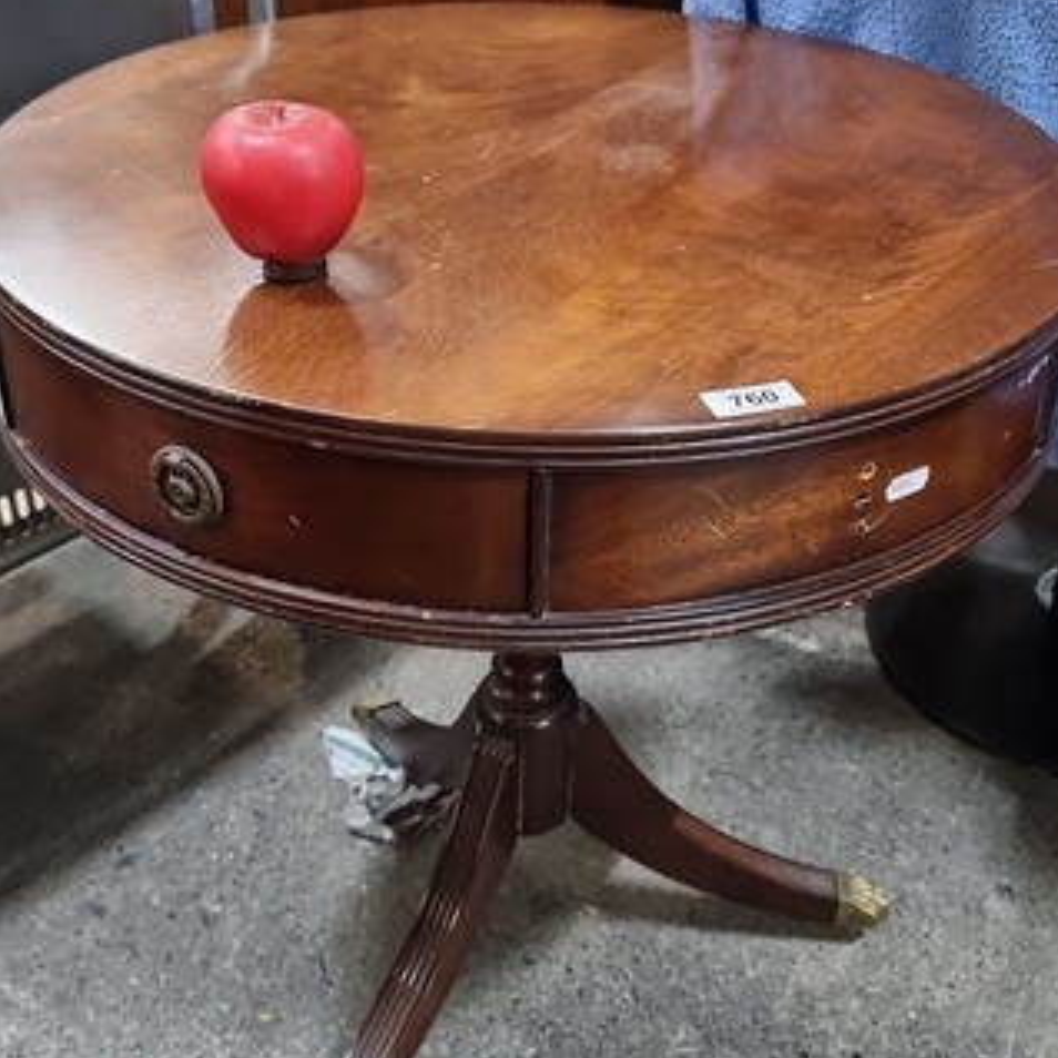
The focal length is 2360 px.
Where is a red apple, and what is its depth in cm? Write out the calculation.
Pixel: (284, 181)
Edge pixels: (251, 101), (317, 271)
Size in the image = √((317 − 251)² + (271 − 101)²) = 182 px
True size ≈ 8.3 cm
Depth = focal length × true size ÷ size in the image = 2360 × 8.3 ÷ 182 = 107.6 cm
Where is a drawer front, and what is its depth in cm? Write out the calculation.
Pixel: (274, 490)
Edge pixels: (8, 410), (527, 577)
Size in the image = √((527 − 8)² + (577 − 410)²) = 545 px
True size ≈ 24.6 cm
Depth = focal length × true size ÷ size in the image = 2360 × 24.6 ÷ 545 = 106.5 cm
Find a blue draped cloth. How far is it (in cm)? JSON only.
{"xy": [1009, 38], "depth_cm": 150.7}
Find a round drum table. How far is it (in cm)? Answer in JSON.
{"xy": [540, 384], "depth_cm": 104.3}
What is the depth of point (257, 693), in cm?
182.3
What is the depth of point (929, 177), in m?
1.248
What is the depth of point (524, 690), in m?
1.465
